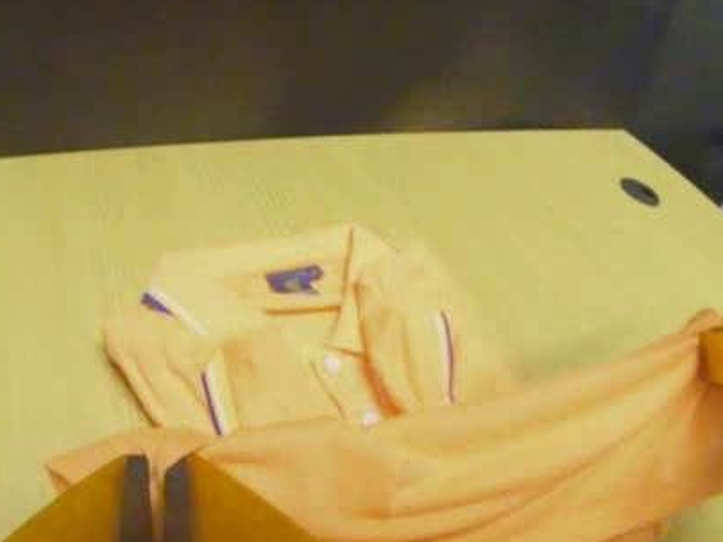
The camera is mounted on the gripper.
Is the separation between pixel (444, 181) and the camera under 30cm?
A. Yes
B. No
B. No
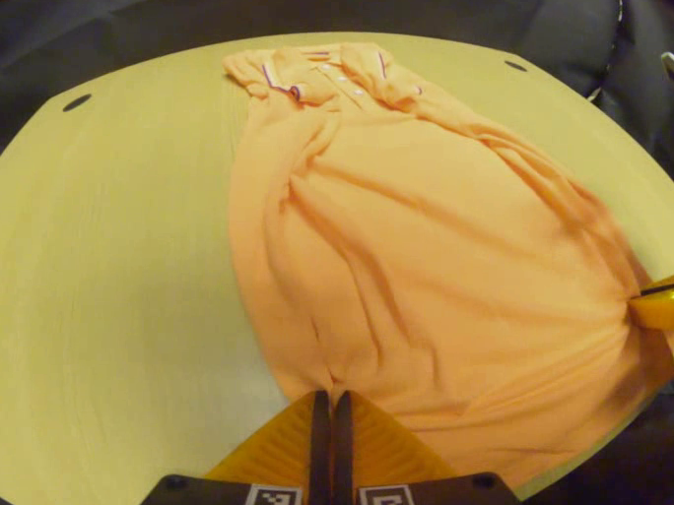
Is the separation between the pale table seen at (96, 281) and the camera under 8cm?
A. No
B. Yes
A. No
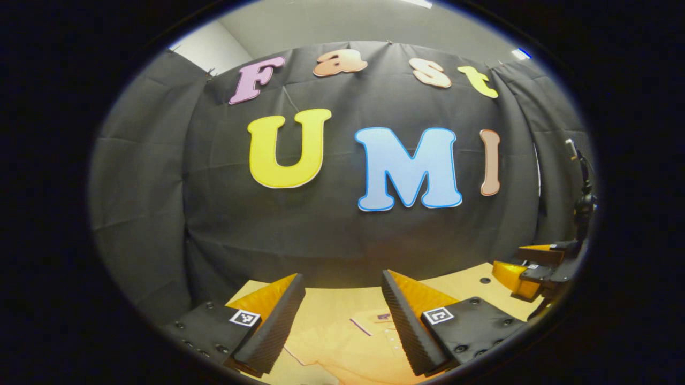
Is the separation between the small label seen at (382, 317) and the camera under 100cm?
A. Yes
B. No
A. Yes
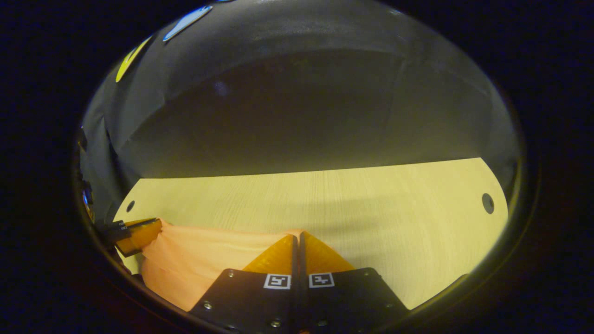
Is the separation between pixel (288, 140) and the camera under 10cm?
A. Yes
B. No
B. No
